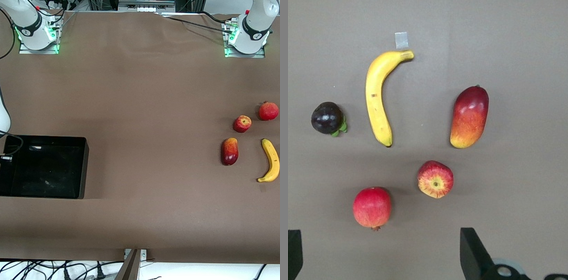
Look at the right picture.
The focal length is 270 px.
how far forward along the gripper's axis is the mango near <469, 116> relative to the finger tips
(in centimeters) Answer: Along where the gripper points, the separation between its tips and the mango near <469, 116> is 32.6 cm.
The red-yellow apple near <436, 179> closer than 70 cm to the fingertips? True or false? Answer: true
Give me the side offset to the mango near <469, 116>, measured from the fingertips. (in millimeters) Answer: Seen from the wrist camera, the mango near <469, 116> is offset from the fingertips by 135 mm to the right.
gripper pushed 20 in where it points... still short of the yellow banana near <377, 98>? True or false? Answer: false
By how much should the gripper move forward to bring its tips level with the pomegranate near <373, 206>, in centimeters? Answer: The along-axis distance from the fingertips to the pomegranate near <373, 206> works out to 34.0 cm.
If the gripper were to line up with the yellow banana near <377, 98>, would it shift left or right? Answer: With respect to the fingers, the yellow banana near <377, 98> is located on the left.
